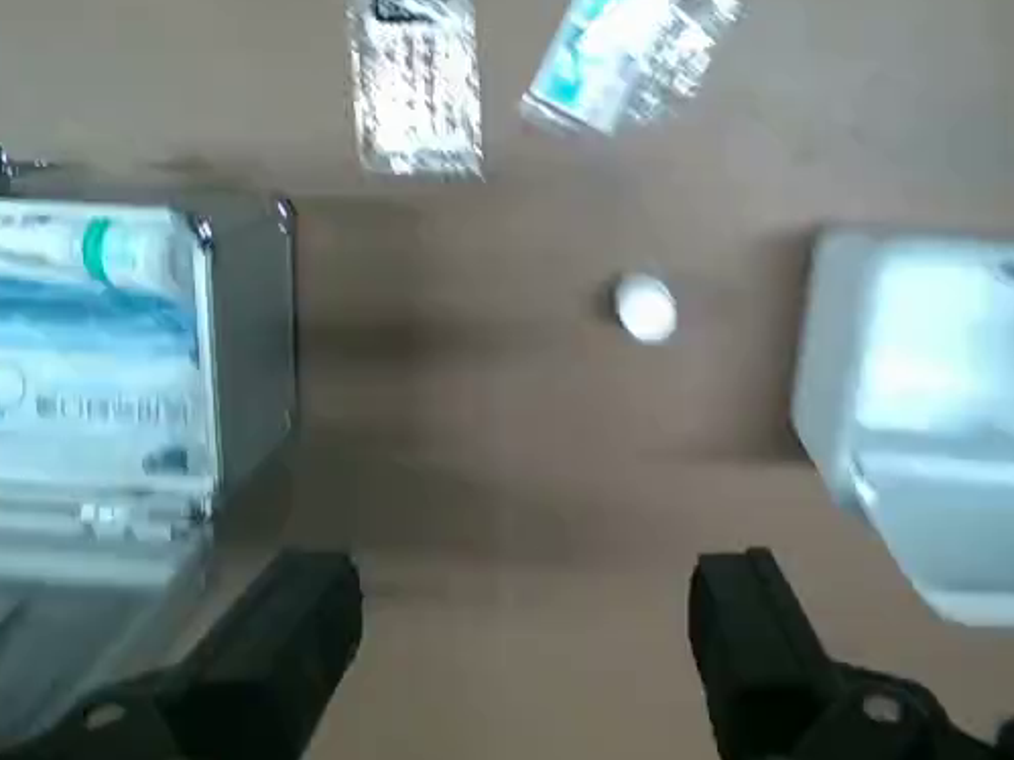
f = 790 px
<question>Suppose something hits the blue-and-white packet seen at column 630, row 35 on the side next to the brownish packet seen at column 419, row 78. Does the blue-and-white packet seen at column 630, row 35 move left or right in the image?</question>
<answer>Right</answer>
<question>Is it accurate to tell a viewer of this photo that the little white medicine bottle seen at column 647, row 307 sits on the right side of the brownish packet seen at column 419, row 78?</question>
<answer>Yes</answer>
